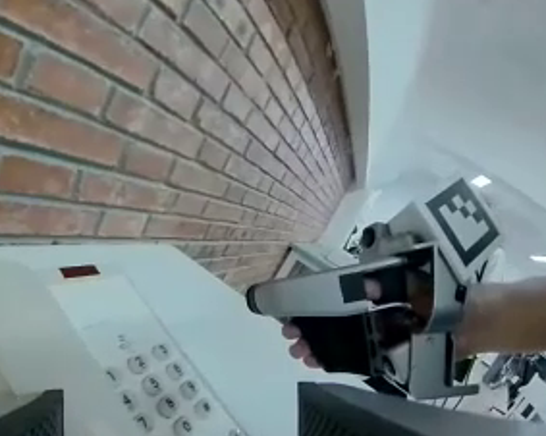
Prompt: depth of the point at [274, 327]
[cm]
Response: Somewhere near 52.5cm.

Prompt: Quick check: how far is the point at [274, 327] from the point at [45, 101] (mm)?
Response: It comes to 504mm.

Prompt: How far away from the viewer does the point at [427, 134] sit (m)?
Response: Depth: 2.850m.

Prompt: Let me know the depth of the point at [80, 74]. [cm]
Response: It's about 27.4cm away.

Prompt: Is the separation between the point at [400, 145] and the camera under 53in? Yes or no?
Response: no

